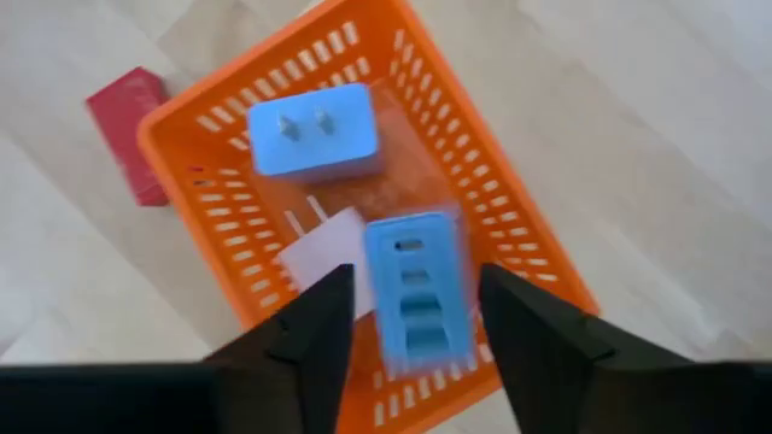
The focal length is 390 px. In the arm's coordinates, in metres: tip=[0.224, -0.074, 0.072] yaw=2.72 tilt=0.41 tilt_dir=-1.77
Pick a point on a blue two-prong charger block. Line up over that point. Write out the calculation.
Blue two-prong charger block: at (311, 130)
Where the gripper would land: (422, 259)
Gap right in the picture ~ -0.039 m
Gap up in the picture ~ 0.050 m
Picture right, in the arm's axes = (cos(yaw), sin(yaw)) = (cos(2.72), sin(2.72)) = (-0.912, 0.409)
Picture up, in the arm's axes = (-sin(yaw), cos(yaw)) = (-0.409, -0.912)
Move = gap right * picture right + gap up * picture up = -0.039 * (-0.912, 0.409) + 0.050 * (-0.409, -0.912) = (0.015, -0.062) m
Goal = tip + move = (0.224, -0.074) + (0.015, -0.062) = (0.239, -0.136) m
Length of the move = sqrt(0.015**2 + (-0.062)**2) = 0.064 m
Already lined up (within 0.02 m)? 0.064 >= 0.02, so no
